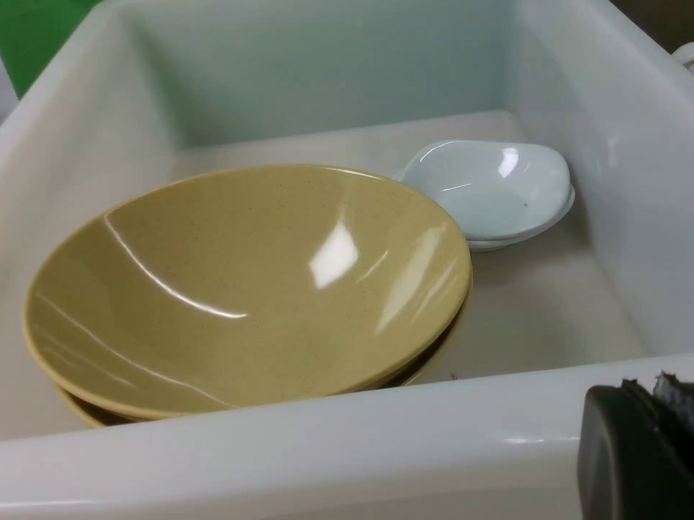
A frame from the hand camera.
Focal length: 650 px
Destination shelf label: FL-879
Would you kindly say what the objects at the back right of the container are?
They are small, pale dishes stacked together.
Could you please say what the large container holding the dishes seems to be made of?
It seems to be made of smooth, glossy plastic.
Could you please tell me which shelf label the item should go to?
The item should go to the shelf labelled FL-879.
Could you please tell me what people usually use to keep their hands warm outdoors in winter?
Gloves or mittens
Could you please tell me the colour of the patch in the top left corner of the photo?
Green
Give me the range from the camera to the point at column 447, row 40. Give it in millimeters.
610 mm
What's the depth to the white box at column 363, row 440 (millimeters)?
199 mm
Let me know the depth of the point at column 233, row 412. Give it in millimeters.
212 mm
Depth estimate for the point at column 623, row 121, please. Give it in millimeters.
399 mm
